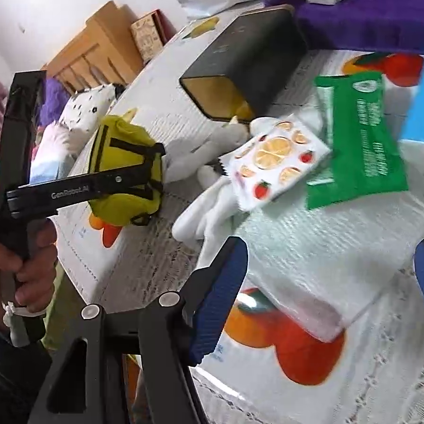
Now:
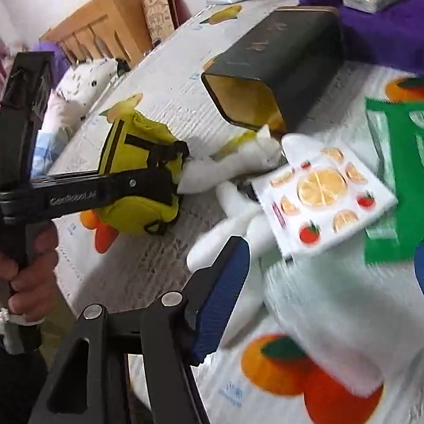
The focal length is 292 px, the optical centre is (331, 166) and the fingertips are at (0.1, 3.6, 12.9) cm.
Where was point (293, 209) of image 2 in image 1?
[250, 173]
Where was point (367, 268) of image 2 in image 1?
[311, 213]
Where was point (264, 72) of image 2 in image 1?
[228, 69]
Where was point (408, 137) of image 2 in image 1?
[351, 102]
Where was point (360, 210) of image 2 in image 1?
[301, 164]
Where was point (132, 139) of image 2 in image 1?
[116, 142]
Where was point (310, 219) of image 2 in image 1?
[262, 178]
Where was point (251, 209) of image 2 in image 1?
[220, 181]
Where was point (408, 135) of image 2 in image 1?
[350, 101]
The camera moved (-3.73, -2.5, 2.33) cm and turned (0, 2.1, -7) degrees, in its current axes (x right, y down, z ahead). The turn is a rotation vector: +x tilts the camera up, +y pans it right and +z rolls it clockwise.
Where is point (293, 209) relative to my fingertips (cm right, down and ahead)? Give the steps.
In image 1: (250, 173)
Lens distortion: small
Corrected for the turn = (250, 173) rotated by (0, -2.1, 7) degrees = (238, 162)
Shift in x = 238 - 293 = -55 px
Pixels from centre = 238 - 331 = -93 px
Depth = (focal length * move right - pixels from centre * move ahead) / shift = (292 * (-3.73) - (-93) * 2.33) / (-55) = (-1089.16 - (-216.69)) / (-55) = -872.47 / (-55) = 15.9 cm
Right of the camera = (x - centre x) * depth / focal length = (293 - 331) * 15.9 / 292 = -2.1 cm
Down from the camera = (y - centre y) * depth / focal length = (209 - 166) * 15.9 / 292 = 2.3 cm
From the fingertips = (right, down, depth) - fingertips = (-2.1, 2.3, 15.9) - (0.1, 3.6, 12.9) = (-2.2, -1.3, 3.0) cm
Between the fingers? no
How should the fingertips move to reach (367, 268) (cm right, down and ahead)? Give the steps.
In image 1: (311, 213)
Lens distortion: small
Corrected for the turn = (311, 213) rotated by (0, -2.1, 7) degrees = (295, 210)
Shift in x = 295 - 367 = -72 px
Pixels from centre = 295 - 331 = -36 px
Depth = (focal length * move right - pixels from centre * move ahead) / shift = (292 * (-3.73) - (-36) * 2.33) / (-72) = (-1089.16 - (-83.88)) / (-72) = -1005.28 / (-72) = 14.0 cm
Right of the camera: about 1.8 cm
Down from the camera: about 5.1 cm
From the fingertips = (right, down, depth) - fingertips = (1.8, 5.1, 14.0) - (0.1, 3.6, 12.9) = (1.7, 1.5, 1.1) cm
Between the fingers? maybe
